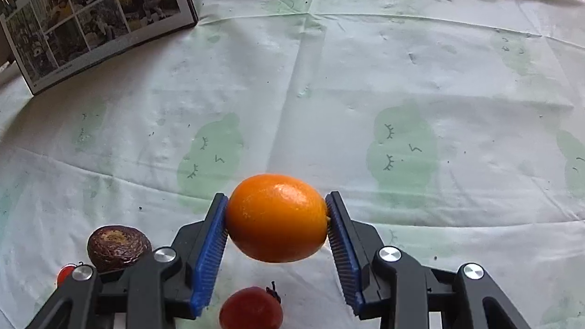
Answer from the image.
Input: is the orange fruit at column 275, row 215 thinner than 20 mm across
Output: nope
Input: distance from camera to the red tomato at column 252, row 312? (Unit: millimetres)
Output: 105
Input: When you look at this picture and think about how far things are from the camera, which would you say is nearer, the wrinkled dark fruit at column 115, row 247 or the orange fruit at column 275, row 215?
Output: orange fruit
